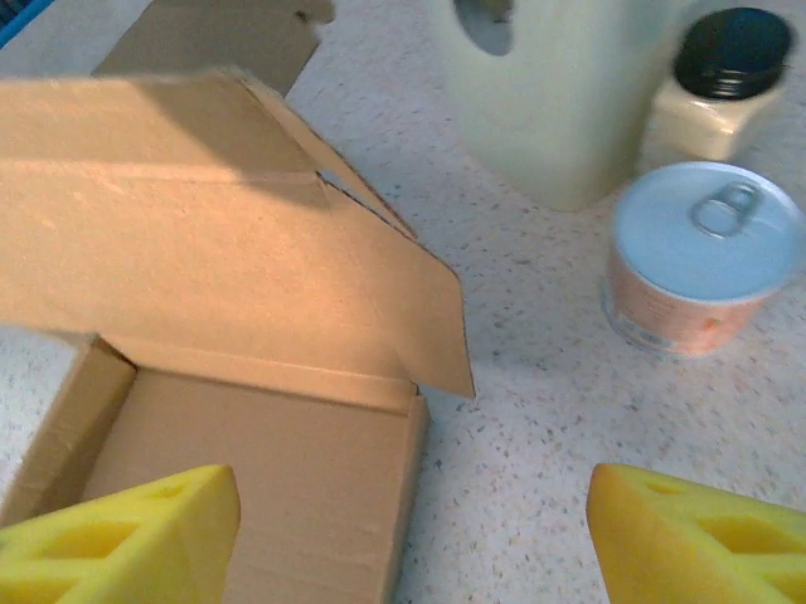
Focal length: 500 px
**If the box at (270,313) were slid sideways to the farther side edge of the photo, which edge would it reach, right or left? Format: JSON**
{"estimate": "right"}

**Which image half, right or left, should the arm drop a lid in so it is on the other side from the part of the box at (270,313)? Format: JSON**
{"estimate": "right"}

